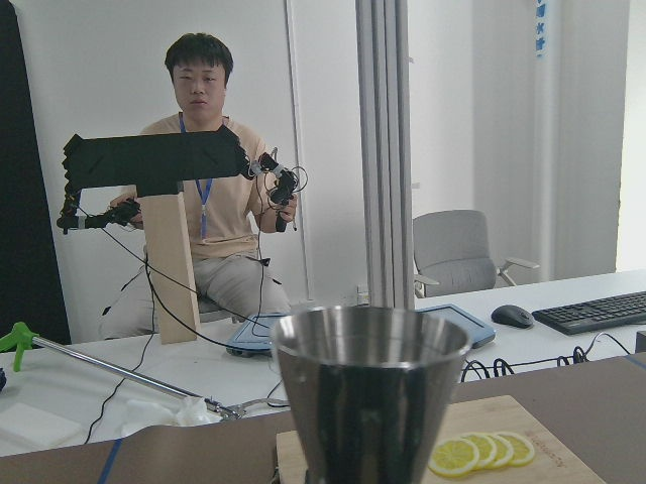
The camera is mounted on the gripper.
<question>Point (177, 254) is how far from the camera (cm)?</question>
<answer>121.8 cm</answer>
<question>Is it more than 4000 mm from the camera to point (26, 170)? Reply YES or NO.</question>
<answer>NO</answer>
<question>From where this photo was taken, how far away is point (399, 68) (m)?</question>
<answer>0.607 m</answer>
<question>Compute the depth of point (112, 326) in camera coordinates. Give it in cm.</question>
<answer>136.8 cm</answer>
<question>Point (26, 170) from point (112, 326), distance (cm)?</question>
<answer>128.2 cm</answer>
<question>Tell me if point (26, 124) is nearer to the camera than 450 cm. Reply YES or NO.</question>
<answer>YES</answer>
